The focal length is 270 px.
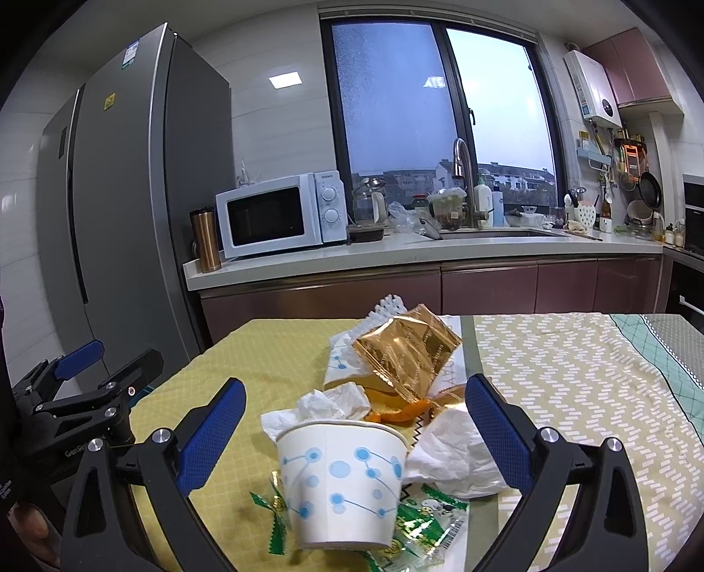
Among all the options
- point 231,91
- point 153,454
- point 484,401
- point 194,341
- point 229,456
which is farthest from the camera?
point 231,91

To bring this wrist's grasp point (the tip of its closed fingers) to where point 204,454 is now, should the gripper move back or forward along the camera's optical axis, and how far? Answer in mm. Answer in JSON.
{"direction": "back", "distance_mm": 60}

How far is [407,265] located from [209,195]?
0.789 metres

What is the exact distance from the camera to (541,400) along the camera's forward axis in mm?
223

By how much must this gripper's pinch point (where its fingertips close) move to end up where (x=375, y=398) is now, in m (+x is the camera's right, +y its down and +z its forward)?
(0.020, 0.056, 0.126)

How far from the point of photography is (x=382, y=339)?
25.6cm

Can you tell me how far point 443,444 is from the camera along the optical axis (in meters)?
0.165

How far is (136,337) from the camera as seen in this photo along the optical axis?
68.2cm

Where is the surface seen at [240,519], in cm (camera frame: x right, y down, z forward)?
(-8.6, 16.3, 14.3)

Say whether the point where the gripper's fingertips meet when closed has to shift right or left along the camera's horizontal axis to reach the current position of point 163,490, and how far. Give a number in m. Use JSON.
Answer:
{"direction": "left", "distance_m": 0.048}

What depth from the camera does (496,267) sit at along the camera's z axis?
0.702 m

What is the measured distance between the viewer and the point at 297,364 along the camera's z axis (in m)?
0.363

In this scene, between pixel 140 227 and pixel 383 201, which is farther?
pixel 383 201

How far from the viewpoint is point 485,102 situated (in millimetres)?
1111

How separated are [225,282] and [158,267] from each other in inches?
8.42

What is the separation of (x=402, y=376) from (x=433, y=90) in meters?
1.552

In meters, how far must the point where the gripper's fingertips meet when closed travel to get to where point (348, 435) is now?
0.047

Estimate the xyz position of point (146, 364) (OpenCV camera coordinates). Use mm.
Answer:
(-127, 37, 128)

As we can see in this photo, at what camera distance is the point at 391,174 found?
1.255 m

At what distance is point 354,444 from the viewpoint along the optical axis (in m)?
0.144

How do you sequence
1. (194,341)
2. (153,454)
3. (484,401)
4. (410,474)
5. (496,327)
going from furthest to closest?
(194,341)
(496,327)
(410,474)
(484,401)
(153,454)

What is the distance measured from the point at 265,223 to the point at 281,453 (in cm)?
85.4

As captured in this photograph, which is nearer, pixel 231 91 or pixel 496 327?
pixel 496 327

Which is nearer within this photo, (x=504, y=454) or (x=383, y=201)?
(x=504, y=454)

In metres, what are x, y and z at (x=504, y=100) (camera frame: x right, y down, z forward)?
(0.921, -1.249, 1.102)

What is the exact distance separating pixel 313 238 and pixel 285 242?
98 mm

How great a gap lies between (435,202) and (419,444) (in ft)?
3.768
